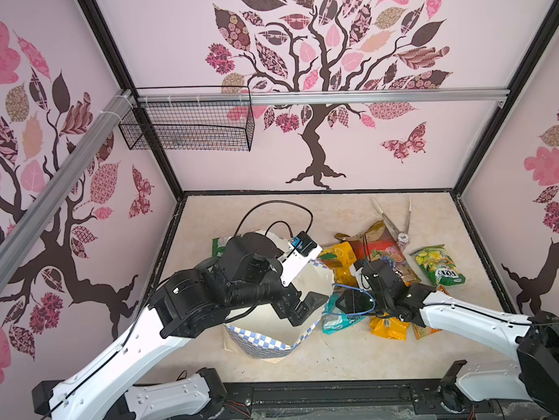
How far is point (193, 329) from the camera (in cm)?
39.4
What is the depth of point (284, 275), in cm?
50.6
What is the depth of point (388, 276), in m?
0.662
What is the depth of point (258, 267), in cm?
41.9
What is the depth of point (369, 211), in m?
1.172
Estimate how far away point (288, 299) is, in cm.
50.6
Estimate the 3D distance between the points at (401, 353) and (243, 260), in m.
0.654
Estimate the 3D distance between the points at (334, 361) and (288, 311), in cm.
41.2
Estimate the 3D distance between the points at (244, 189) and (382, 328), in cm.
79.9
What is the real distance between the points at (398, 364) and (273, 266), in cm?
53.3
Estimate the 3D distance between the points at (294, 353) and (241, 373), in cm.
15.4
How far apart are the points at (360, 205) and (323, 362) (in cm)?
61.2
